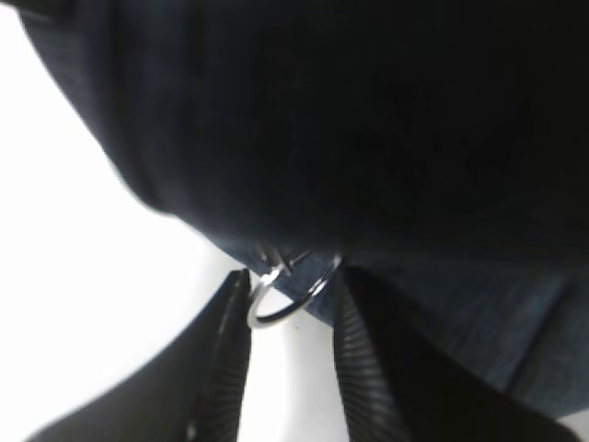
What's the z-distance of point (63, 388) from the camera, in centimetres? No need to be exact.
approximately 17 centimetres
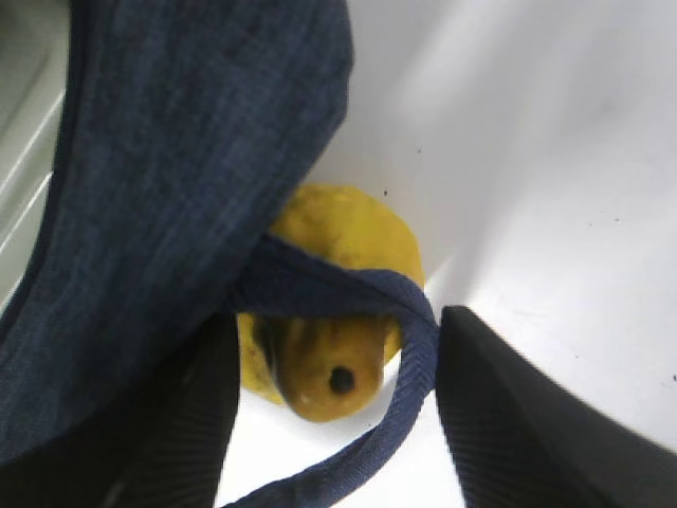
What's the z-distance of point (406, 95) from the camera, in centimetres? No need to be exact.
approximately 19 centimetres
